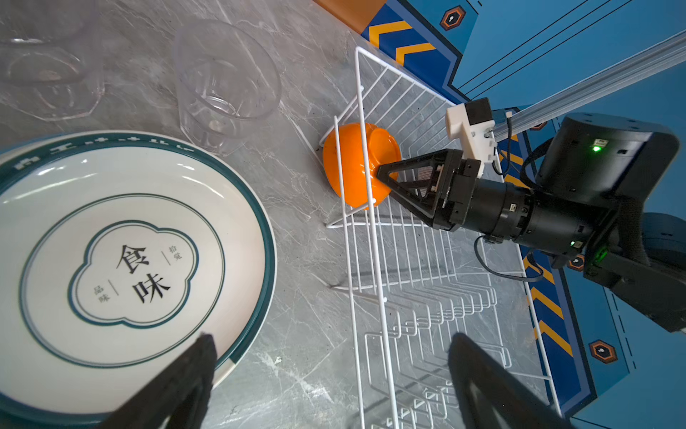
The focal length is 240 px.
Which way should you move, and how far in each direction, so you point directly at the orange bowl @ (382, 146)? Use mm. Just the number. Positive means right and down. [63, -20]
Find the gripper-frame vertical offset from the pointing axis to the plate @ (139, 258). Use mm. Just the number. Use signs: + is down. 26
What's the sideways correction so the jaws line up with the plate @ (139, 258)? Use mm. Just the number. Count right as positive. -148
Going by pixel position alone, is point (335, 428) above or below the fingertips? below
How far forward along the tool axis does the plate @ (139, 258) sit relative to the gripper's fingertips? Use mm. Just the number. 90
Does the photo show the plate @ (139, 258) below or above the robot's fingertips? above
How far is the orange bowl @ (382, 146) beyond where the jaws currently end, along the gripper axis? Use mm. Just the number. 238
